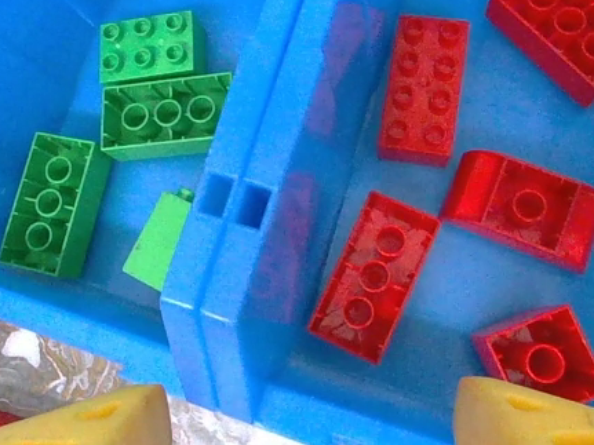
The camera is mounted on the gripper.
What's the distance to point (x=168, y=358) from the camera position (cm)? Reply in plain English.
Roughly 19.7 cm.
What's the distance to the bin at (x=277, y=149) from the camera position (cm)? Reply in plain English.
Roughly 14.4 cm.
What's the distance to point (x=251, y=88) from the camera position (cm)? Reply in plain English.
Roughly 14.8 cm.
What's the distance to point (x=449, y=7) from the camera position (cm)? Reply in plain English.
Roughly 25.7 cm.
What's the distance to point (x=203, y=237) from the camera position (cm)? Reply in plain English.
Roughly 14.3 cm.
